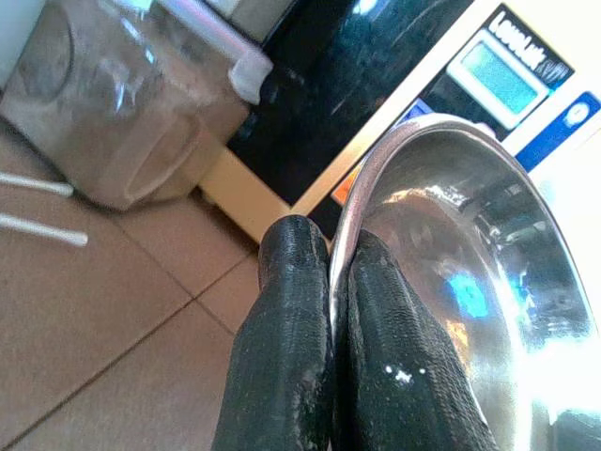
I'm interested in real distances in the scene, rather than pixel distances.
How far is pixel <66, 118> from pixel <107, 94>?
34 millimeters

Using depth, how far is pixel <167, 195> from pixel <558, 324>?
267 millimeters

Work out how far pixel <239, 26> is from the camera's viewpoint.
259 millimeters

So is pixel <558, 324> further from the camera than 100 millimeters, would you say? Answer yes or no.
yes

